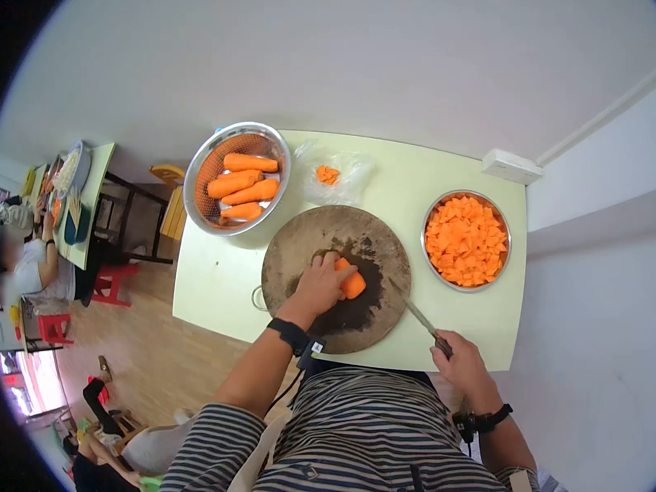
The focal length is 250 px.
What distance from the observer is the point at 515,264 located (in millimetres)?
521

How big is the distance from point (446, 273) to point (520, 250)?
242 mm

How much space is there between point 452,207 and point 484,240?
0.374 feet

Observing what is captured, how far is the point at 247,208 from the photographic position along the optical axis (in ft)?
1.926

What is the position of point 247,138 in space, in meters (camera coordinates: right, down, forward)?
(-0.220, -0.282, 0.604)

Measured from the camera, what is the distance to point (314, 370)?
588mm

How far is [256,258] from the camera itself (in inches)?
23.90

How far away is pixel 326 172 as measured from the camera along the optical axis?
606mm

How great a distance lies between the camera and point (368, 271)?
1.781ft

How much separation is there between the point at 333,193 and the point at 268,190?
0.157m

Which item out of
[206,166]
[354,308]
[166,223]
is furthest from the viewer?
[166,223]

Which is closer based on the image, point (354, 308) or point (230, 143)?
point (354, 308)

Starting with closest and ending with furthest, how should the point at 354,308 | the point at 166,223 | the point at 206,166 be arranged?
the point at 354,308 → the point at 206,166 → the point at 166,223

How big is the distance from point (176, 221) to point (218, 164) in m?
0.704

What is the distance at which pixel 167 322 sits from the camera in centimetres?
131.8

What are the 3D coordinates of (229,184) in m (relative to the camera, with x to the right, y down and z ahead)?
(-0.250, -0.150, 0.589)

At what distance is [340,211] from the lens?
565 mm

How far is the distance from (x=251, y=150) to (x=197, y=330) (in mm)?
1088

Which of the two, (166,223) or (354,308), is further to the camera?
(166,223)

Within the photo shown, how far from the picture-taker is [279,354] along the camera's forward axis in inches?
14.10

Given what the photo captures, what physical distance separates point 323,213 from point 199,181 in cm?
34.8

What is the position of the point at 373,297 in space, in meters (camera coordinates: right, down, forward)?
(0.098, 0.112, 0.534)
